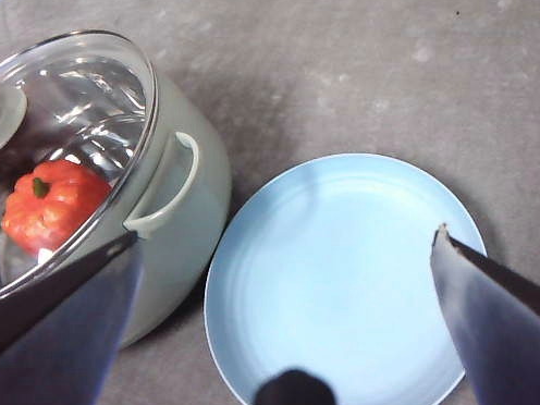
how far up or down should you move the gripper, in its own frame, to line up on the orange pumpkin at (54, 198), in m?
down: 0.093 m
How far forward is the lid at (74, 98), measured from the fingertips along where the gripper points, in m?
about 0.299 m
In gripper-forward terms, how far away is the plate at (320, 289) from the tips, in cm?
about 18.4 cm
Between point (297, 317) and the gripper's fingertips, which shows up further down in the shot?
point (297, 317)
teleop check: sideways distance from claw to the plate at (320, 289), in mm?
right: 25 mm
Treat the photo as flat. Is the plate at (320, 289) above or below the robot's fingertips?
below
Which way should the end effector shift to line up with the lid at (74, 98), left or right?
left
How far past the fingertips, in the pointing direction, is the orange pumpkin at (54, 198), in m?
about 0.211 m
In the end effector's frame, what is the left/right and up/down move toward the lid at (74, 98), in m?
left: 0.184 m / down: 0.041 m
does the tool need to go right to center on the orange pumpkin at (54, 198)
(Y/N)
N
